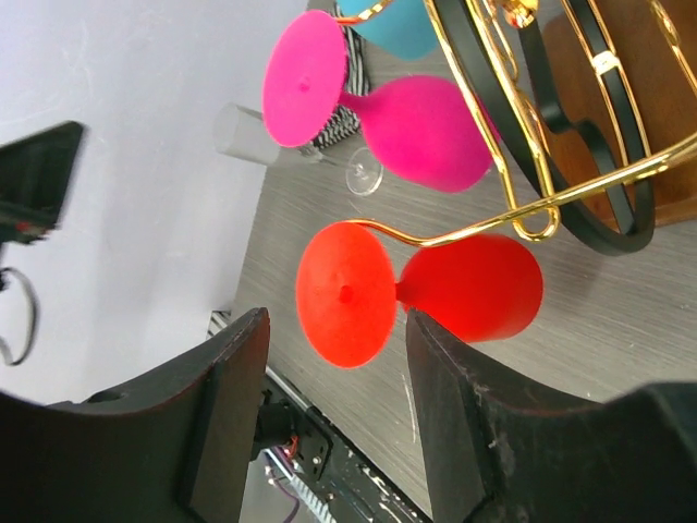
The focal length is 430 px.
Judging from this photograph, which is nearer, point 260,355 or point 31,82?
point 260,355

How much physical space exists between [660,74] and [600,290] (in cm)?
17.6

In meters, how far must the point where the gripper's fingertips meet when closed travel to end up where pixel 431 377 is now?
0.050

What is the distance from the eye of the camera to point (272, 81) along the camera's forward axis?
262 millimetres

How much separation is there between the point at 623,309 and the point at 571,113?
0.177m

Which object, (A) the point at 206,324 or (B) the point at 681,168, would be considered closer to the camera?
(B) the point at 681,168

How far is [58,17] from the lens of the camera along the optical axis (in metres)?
0.567

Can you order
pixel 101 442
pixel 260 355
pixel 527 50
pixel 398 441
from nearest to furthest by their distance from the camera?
pixel 101 442, pixel 260 355, pixel 527 50, pixel 398 441

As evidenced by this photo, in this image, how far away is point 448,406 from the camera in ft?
0.300

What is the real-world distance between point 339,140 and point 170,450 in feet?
1.950

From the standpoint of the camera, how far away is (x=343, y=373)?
59.0 cm

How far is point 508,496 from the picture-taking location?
2.56 inches

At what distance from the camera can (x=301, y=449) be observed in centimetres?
63.2

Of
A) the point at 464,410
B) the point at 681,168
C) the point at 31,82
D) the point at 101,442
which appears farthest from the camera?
the point at 31,82

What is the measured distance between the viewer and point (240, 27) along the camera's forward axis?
71.7 cm

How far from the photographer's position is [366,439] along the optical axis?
1.807ft

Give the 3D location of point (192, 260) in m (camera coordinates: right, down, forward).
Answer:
(-0.286, -0.010, 0.811)

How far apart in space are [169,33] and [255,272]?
1.333ft

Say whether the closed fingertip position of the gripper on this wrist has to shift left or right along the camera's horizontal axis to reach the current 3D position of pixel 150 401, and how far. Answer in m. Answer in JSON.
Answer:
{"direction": "left", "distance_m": 0.029}

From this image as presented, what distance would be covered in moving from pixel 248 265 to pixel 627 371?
61.2 cm

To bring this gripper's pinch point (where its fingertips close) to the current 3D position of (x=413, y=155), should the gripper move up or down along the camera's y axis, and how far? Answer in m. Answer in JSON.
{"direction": "up", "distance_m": 0.096}

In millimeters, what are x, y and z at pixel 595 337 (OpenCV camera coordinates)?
(218, 61, 365)

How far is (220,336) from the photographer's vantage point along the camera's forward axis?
0.376 feet

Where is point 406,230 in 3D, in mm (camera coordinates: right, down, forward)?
(78, -44, 524)

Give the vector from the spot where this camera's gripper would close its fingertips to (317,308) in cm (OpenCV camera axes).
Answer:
(-1.2, 0.6, 8.7)

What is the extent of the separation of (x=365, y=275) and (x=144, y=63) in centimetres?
62.3
